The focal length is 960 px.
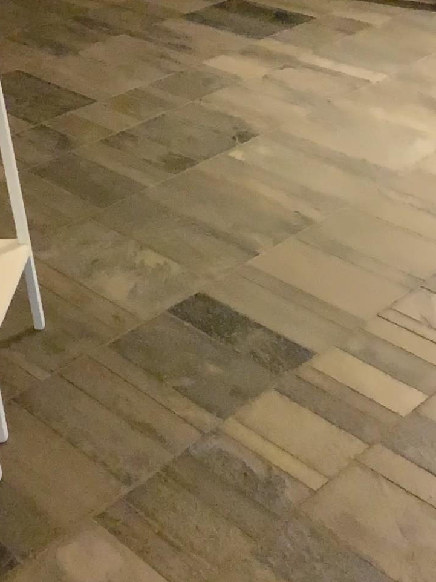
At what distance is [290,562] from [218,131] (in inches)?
84.4

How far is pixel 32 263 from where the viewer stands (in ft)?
9.70

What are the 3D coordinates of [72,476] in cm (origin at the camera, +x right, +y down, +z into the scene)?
(-33, 42, 222)

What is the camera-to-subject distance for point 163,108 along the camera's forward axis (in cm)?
398

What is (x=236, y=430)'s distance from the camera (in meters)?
2.34

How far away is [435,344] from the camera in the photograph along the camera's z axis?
8.56ft

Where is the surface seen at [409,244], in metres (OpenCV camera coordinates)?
(0.60, -0.15, 3.05)

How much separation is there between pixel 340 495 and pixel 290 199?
54.3 inches

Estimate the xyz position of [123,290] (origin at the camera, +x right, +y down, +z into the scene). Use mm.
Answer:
(-282, -2, 2856)

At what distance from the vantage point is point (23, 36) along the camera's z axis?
4.78 meters

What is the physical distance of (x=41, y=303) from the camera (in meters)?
2.82

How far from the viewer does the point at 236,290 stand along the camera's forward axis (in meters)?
2.84

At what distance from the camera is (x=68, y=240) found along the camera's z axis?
3104 mm

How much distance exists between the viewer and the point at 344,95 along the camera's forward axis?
4.08 metres
